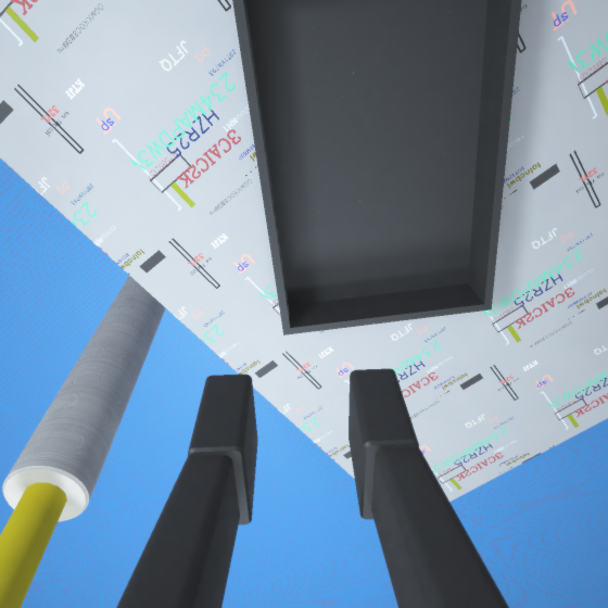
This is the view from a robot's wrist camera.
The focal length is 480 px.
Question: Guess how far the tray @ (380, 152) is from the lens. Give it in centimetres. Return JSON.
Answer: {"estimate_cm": 38.2}

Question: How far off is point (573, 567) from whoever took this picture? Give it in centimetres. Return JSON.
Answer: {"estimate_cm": 218.6}

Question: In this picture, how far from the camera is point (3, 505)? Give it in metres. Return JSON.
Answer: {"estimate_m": 1.775}

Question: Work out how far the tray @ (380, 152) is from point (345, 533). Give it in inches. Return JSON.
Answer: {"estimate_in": 75.6}

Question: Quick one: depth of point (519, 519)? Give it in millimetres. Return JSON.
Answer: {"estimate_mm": 1995}

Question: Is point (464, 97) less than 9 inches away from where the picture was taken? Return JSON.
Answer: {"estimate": false}

